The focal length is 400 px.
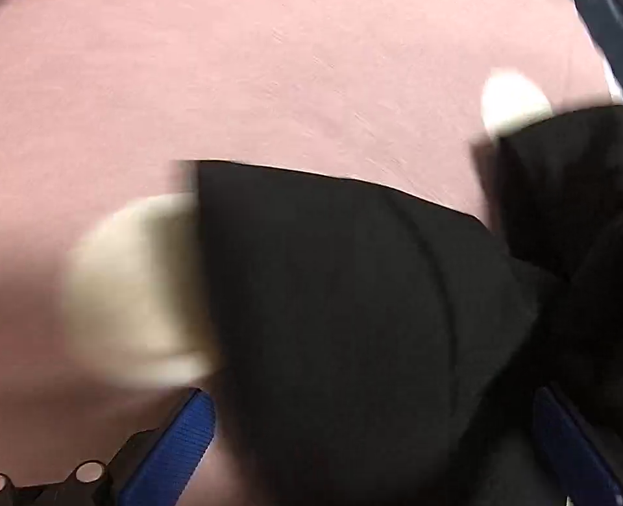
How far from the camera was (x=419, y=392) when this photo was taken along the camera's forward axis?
0.307 feet

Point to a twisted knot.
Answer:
[590,252]

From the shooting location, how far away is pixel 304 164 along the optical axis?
0.439 feet

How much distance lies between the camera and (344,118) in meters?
0.141

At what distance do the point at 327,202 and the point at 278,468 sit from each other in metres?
0.074

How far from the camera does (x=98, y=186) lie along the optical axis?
10.8 centimetres

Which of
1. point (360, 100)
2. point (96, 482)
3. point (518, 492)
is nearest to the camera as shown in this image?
point (96, 482)

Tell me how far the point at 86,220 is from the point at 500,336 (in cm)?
12.3

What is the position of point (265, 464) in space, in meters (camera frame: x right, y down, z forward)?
(-0.016, 0.061, 0.105)

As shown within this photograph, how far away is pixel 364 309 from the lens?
9.5cm

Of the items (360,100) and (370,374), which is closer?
(370,374)

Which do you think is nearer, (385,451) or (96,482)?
(96,482)

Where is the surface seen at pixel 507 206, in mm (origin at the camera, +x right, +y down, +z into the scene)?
(90, -22, 168)

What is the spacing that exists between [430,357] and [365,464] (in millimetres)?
34

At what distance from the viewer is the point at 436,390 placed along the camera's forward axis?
0.306 ft

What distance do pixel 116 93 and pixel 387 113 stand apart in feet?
0.329

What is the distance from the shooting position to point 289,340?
0.310ft

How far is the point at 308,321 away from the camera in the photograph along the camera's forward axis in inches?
3.71
